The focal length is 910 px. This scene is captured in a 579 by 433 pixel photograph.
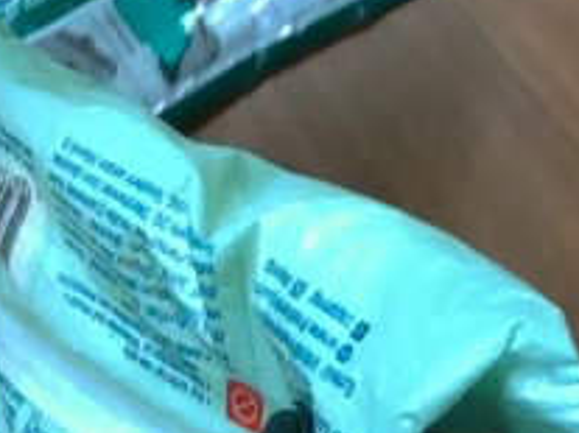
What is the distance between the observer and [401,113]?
326mm

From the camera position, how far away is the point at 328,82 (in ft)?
1.091

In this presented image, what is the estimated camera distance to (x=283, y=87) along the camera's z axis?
0.333 metres

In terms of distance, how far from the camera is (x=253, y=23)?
32.6cm

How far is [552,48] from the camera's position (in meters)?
0.328

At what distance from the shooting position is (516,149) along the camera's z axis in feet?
1.039
